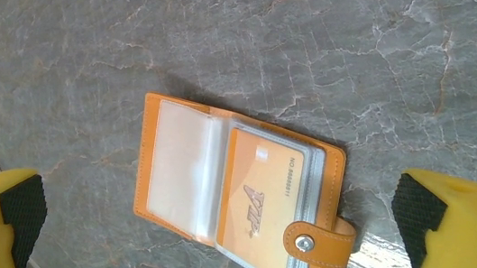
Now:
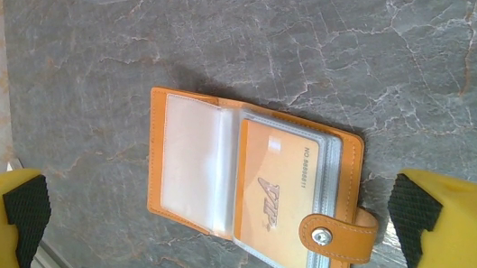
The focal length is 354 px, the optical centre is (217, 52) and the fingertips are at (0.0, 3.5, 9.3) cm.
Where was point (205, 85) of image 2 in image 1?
[196, 94]
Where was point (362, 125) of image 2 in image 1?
[344, 139]
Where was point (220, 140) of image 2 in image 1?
[209, 147]
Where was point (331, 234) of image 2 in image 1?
[313, 241]
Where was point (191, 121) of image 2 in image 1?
[182, 127]
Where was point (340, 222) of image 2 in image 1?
[322, 230]
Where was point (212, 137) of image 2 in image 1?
[201, 144]
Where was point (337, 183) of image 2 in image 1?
[319, 193]
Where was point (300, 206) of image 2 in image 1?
[283, 214]
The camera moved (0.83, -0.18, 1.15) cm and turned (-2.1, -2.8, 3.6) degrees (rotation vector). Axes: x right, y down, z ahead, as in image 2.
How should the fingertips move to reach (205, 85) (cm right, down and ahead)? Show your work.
Same point in image 1: (196, 94)
Lens distortion: small
Without the rotation = (196, 94) rotated by (2.1, 2.8, -3.6) degrees = (216, 82)
Disparity in x = 216 - 205 = 11 px
Pixels from centre = 216 - 217 = -1 px
Depth = (focal length × move right - pixels from centre × move ahead) / disparity = (354 × 0.83 - (-1) × 1.15) / 11 = (293.82 - (-1.15)) / 11 = 294.97 / 11 = 26.8 cm
Right of the camera = (x - centre x) × depth / focal length = (205 - 217) × 26.8 / 354 = -0.9 cm
Down from the camera = (y - centre y) × depth / focal length = (85 - 52) × 26.8 / 354 = 2.5 cm
Offset = (right, down, depth) - fingertips = (-0.9, 2.5, 26.8) - (0.0, 3.5, 9.3) = (-0.9, -1.0, 17.5) cm
Between the fingers? no
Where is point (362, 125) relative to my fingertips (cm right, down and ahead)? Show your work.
Same point in image 1: (344, 139)
Lens distortion: small
Without the rotation = (344, 139) rotated by (2.1, 2.8, -3.6) degrees = (368, 118)
Disparity in y = 118 - 125 = -7 px, too small to triangulate
Depth ≈ 18.9 cm
Right of the camera = (x - centre x) × depth / focal length = (362 - 217) × 18.9 / 354 = 7.7 cm
Down from the camera = (y - centre y) × depth / focal length = (125 - 52) × 18.9 / 354 = 3.9 cm
Offset = (right, down, depth) - fingertips = (7.7, 3.9, 18.9) - (0.0, 3.5, 9.3) = (7.7, 0.4, 9.6) cm
Between the fingers? no
